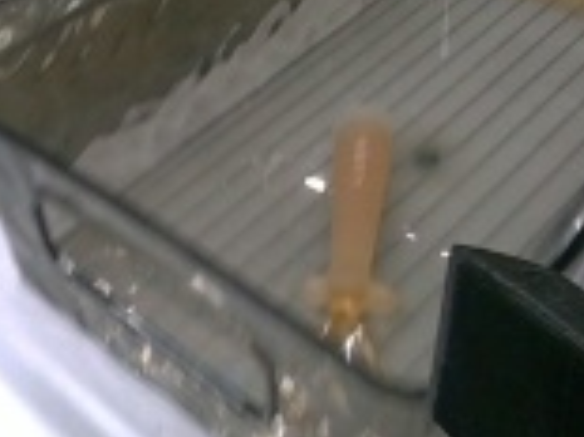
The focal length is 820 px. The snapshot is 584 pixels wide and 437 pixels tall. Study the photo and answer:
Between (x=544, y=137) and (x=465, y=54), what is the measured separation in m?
0.055

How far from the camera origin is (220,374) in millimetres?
199

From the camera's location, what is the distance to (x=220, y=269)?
0.552ft

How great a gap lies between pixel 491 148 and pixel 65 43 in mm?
150

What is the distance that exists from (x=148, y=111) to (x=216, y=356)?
0.425ft

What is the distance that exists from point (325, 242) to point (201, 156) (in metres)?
0.062

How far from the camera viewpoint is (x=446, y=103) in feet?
1.064

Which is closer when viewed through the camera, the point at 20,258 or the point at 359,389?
the point at 359,389

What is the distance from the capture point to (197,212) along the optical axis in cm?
28.6

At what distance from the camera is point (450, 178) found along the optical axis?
0.295 metres

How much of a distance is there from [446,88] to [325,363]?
19.5 centimetres

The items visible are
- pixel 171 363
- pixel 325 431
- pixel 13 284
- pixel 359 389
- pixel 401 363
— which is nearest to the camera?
pixel 359 389

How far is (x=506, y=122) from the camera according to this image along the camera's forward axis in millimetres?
315

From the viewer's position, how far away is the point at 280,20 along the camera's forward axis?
1.085 feet

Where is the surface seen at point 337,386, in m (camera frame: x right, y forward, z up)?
(0.008, 0.160, -0.032)

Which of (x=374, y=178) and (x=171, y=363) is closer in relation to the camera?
(x=171, y=363)

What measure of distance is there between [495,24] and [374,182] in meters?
0.120

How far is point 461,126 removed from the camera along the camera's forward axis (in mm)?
315

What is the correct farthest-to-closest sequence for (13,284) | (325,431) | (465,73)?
(465,73)
(13,284)
(325,431)

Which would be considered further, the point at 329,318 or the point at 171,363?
the point at 329,318

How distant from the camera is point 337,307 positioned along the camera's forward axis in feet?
0.836

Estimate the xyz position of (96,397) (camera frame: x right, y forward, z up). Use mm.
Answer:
(-57, 233, -52)

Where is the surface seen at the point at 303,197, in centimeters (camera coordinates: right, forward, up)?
(0.3, 29.0, 0.7)
